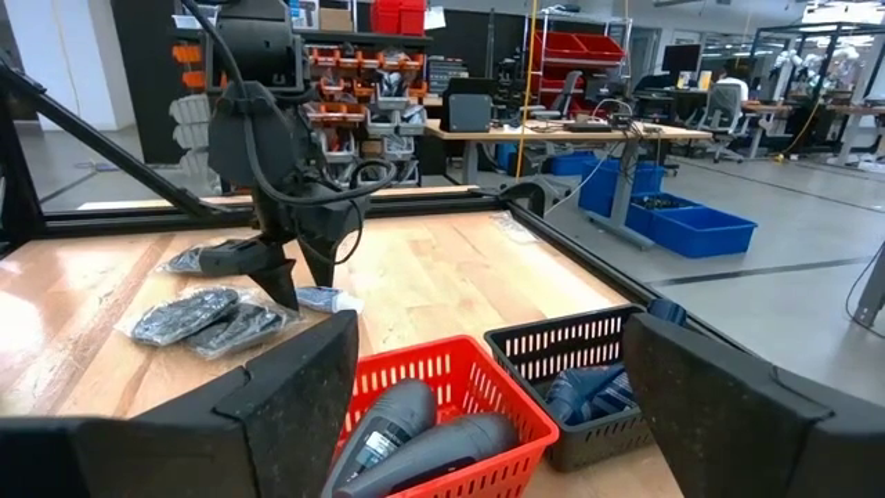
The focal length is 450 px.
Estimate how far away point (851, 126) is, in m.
5.156
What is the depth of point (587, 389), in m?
0.326
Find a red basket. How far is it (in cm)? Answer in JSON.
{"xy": [450, 361], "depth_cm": 32.4}
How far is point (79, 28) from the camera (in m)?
3.827
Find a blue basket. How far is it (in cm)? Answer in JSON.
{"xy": [701, 233], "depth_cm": 277.0}
